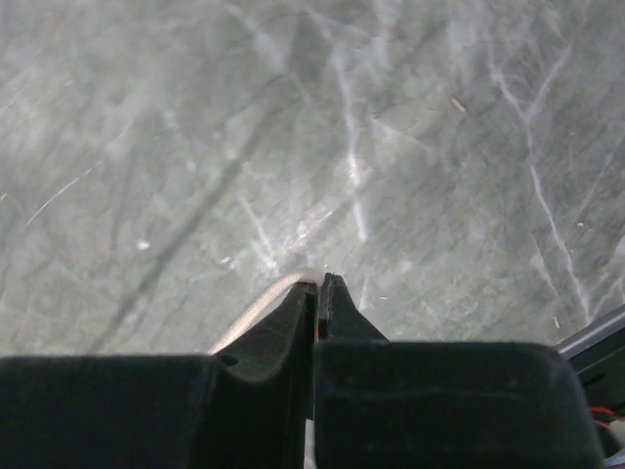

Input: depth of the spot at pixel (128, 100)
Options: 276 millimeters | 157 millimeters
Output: 157 millimeters
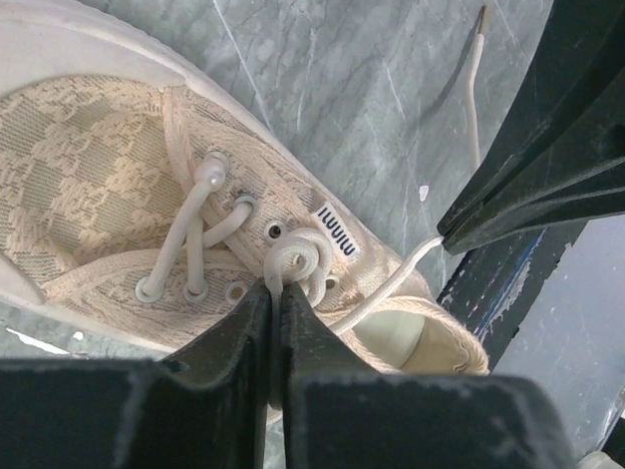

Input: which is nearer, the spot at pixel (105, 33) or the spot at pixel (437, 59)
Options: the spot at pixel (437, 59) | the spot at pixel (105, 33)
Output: the spot at pixel (105, 33)
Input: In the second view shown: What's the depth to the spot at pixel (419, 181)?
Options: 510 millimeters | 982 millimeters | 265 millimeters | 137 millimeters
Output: 265 millimeters
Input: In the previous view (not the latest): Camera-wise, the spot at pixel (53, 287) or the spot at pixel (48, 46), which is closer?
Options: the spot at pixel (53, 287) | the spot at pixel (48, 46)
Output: the spot at pixel (48, 46)
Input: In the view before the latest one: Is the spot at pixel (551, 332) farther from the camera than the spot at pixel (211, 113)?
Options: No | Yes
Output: Yes
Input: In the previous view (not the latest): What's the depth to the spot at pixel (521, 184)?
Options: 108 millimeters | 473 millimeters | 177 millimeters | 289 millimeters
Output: 177 millimeters
